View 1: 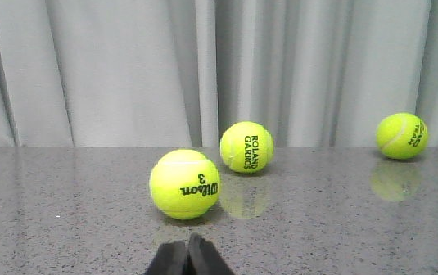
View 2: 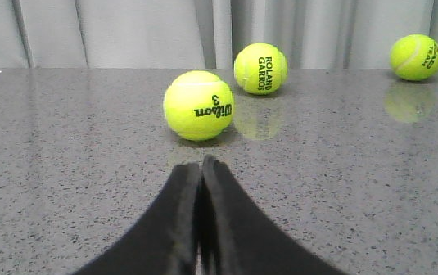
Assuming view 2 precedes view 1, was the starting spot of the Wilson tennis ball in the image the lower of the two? No
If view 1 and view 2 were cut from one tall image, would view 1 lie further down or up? Up
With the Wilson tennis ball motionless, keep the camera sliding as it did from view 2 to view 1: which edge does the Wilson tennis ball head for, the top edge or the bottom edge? The bottom edge
